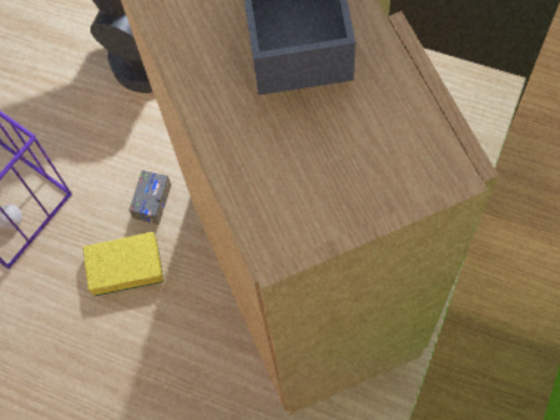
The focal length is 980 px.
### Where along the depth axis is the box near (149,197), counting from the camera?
151.1 cm.

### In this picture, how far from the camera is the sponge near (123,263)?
148.2 cm.

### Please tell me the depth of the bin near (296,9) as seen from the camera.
90.6 cm.

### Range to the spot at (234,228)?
83.7 cm.

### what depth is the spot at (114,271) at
147.9 cm.

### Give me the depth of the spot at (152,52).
90.1 cm.

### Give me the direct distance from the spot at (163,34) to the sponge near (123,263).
63.8 cm.

